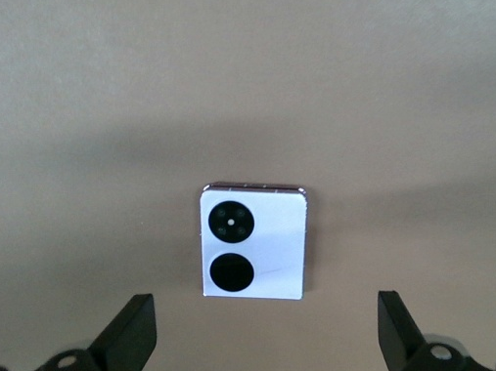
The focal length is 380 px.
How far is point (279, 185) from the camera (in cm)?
26.6
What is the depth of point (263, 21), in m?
0.239
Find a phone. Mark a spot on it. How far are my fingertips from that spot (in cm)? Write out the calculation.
Where the fingertips would meet: at (267, 299), depth ≈ 16.4 cm
Phone: at (253, 224), depth ≈ 25.4 cm
Forward = object depth - fingertip depth = 25.4 - 16.4 = 9.0 cm
Right of the fingertips ≈ -1.5 cm
Down from the fingertips ≈ -1.8 cm
Distance = sqrt(forward^2 + right^2 + down^2) = sqrt(9.0^2 + (-1.5)^2 + (-1.8)^2) = 9.3 cm
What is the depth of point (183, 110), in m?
0.255
